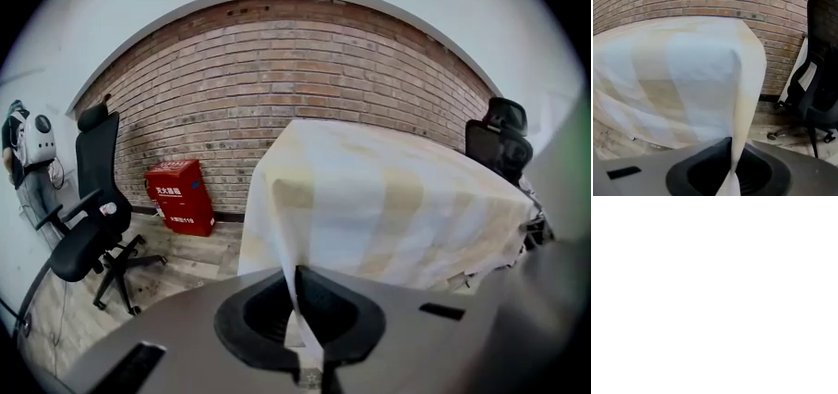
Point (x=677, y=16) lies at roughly 63.8 cm from the camera.
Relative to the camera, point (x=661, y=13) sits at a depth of 63.1 cm.
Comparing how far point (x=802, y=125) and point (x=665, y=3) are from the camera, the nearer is point (x=665, y=3).
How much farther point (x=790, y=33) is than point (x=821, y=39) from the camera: 26.6 cm.
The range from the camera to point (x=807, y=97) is 43.5 cm.
